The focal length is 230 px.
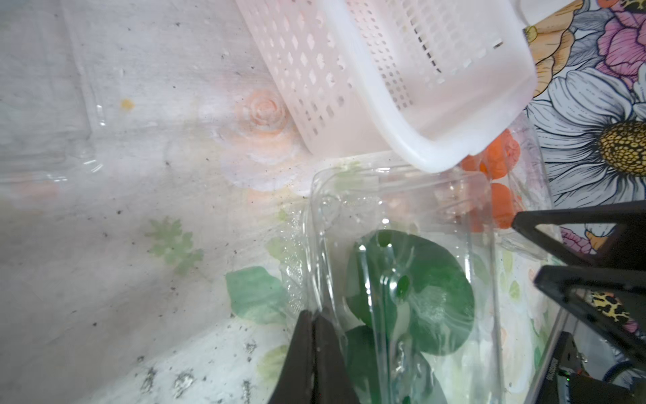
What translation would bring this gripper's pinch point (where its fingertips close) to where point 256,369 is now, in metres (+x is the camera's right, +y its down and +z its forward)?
(-0.036, 0.048, 0.041)

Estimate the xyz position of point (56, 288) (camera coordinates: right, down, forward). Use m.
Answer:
(-0.118, 0.039, 0.102)

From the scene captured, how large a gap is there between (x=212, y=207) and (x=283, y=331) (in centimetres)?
8.8

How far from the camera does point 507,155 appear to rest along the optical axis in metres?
0.259

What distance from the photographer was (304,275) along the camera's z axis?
0.534ft

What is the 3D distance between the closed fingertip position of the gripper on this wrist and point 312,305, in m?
0.070

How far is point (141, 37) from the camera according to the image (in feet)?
0.458

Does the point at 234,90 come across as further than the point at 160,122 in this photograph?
Yes

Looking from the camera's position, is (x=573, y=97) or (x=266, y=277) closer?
(x=266, y=277)

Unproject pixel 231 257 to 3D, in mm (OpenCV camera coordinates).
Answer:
(-53, 36, 142)

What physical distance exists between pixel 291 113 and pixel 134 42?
102 mm

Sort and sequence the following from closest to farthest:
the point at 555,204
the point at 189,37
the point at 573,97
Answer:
the point at 189,37
the point at 573,97
the point at 555,204

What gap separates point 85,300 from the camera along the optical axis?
106mm

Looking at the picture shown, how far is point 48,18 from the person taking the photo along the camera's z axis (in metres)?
0.119

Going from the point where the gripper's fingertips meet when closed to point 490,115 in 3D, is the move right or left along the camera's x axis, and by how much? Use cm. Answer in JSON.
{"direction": "right", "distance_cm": 10.9}

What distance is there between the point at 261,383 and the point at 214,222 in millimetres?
95

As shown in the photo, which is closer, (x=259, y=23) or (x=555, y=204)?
(x=259, y=23)

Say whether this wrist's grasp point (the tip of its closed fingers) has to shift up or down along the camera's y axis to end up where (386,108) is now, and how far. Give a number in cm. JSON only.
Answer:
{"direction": "up", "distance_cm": 8.3}

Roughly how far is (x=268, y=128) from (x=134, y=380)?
0.155m

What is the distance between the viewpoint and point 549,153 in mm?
493

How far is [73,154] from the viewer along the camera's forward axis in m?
0.114

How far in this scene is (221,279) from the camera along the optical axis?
13.6 cm

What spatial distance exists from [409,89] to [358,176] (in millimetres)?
149

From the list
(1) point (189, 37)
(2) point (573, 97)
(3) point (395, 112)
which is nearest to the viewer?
(3) point (395, 112)

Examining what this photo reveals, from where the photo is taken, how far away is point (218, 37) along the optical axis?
165 mm

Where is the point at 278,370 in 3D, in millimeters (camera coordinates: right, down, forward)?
(-24, 103, 142)

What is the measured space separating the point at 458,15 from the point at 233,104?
25.9 centimetres
